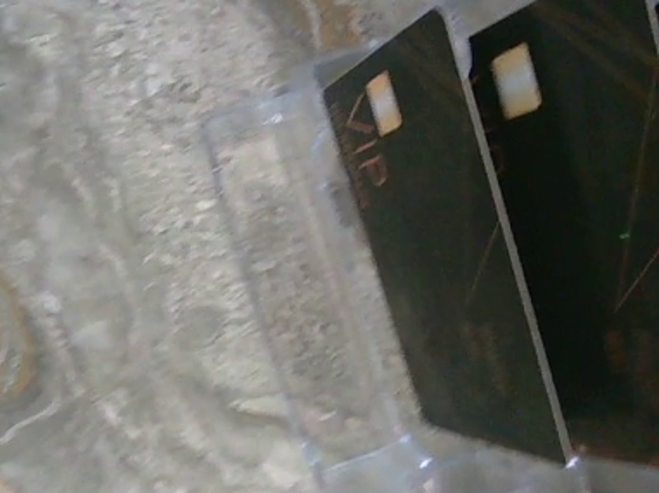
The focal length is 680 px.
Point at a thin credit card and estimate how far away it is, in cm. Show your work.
Location: (398, 109)
Opposite edges: (381, 47), (497, 441)
Size in pixels = √((497 - 381)² + (441 - 47)²) = 411 px
Physical size ≈ 8.3 cm
Depth = focal length · physical size / size in pixels = 680 · 8.3 / 411 = 13.7 cm
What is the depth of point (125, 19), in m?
0.175
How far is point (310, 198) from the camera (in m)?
0.186
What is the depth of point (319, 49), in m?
0.182
